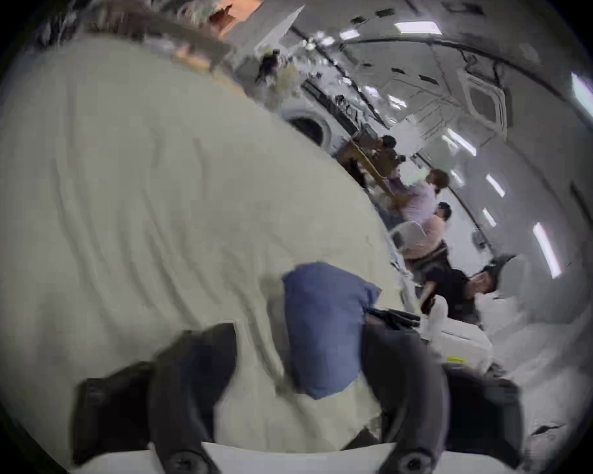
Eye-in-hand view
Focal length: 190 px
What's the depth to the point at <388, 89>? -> About 536.9 centimeters.
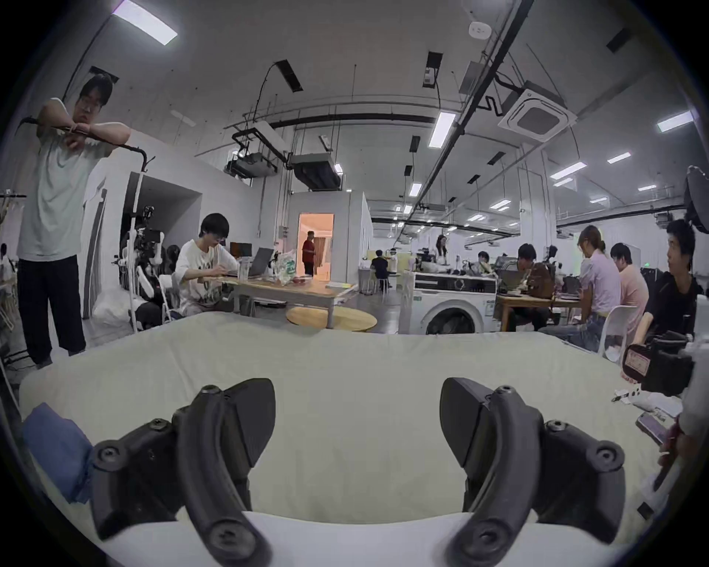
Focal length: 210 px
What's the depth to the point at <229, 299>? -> About 143.1 centimeters.
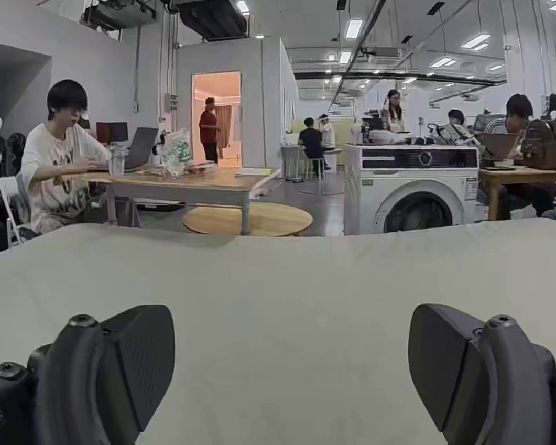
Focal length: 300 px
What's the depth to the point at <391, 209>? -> About 129.3 centimeters.
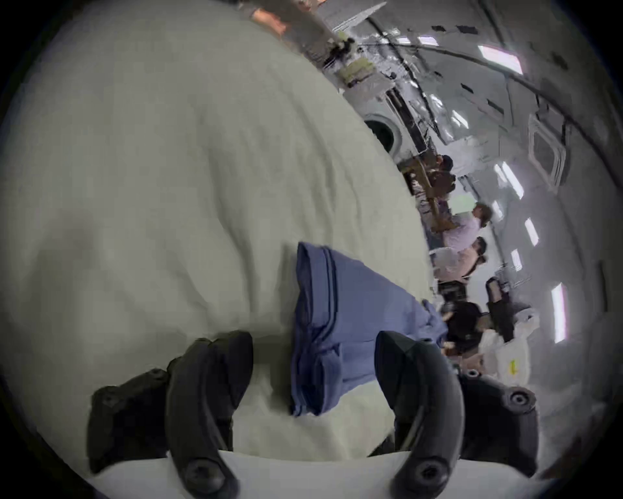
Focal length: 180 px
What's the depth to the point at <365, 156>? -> About 41.0 centimeters.
